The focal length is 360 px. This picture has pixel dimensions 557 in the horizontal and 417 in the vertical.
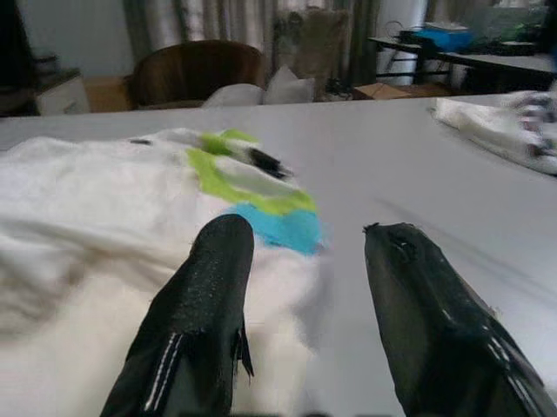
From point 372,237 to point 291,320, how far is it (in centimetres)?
9.5

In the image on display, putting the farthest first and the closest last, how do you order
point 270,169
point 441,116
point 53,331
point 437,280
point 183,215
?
1. point 441,116
2. point 270,169
3. point 183,215
4. point 53,331
5. point 437,280

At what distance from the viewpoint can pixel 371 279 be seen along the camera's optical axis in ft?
0.33

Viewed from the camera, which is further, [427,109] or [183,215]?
[427,109]

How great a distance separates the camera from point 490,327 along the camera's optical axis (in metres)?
0.06

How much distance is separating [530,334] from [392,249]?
6.98 inches

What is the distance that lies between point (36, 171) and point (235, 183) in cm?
15.4

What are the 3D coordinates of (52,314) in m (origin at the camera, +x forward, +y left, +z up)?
(0.161, 0.103, -0.047)

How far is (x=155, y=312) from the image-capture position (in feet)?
0.21

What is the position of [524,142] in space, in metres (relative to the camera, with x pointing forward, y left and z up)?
(0.431, -0.299, 0.083)

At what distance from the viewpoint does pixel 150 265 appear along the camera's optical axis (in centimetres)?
17.9

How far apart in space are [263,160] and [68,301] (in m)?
0.24

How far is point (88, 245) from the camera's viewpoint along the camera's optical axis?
0.18 m

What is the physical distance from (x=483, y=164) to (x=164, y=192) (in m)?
0.36

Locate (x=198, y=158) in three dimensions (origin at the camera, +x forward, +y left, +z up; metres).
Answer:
(0.357, 0.082, 0.052)

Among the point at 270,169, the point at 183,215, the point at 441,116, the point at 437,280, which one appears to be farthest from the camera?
the point at 441,116

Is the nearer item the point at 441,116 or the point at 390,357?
the point at 390,357

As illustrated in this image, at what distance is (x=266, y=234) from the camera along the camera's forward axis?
0.814 ft

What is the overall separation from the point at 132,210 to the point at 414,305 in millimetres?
208

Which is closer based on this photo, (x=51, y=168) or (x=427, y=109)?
(x=51, y=168)

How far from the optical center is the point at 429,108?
2.052 feet

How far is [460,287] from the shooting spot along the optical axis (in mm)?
67

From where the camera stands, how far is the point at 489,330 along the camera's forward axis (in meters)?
0.06
